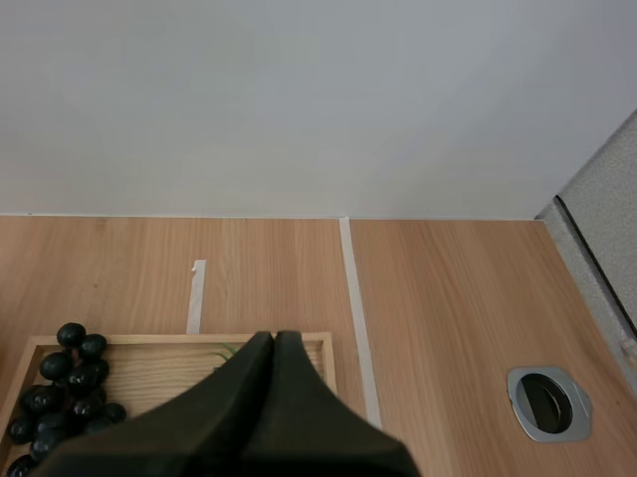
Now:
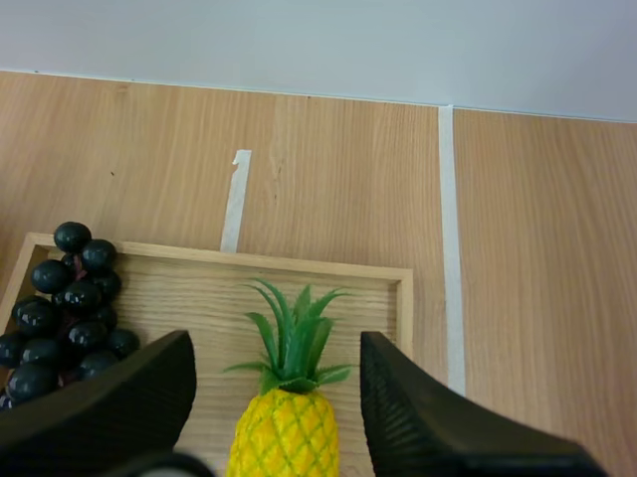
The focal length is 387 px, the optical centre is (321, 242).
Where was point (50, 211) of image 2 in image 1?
[42, 320]
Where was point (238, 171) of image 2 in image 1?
[196, 276]
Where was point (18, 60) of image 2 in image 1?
[17, 206]
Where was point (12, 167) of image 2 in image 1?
[8, 288]
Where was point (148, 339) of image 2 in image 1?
[132, 410]
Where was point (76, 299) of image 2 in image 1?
[78, 380]
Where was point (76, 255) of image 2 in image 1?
[74, 349]
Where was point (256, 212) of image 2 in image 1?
[212, 304]
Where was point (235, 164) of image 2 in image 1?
[194, 271]
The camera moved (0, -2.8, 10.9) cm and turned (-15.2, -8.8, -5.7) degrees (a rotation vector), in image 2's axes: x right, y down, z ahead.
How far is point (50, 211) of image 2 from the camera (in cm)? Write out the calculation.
Same point in image 1: (42, 320)
Lens distortion: small
Without the rotation = (42, 320) rotated by (15.2, 8.8, 5.7) degrees = (125, 191)
Parallax in x = 125 - 50 = 75 px
Pixels from centre = 125 - 321 = -196 px
Depth = (focal length * move right - pixels from centre * move ahead) / parallax = (387 * 0 - (-196) * 10.9) / 75 = (0 - (-2136.4)) / 75 = 2136.4 / 75 = 28.5 cm
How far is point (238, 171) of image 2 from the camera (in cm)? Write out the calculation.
Same point in image 1: (196, 276)
Lens distortion: small
Without the rotation = (196, 276) rotated by (15.2, 8.8, 5.7) degrees = (260, 164)
Parallax in x = 260 - 238 = 22 px
Pixels from centre = 260 - 321 = -61 px
Depth = (focal length * move right - pixels from centre * move ahead) / parallax = (387 * 0 - (-61) * 10.9) / 22 = (0 - (-664.9)) / 22 = 664.9 / 22 = 30.2 cm
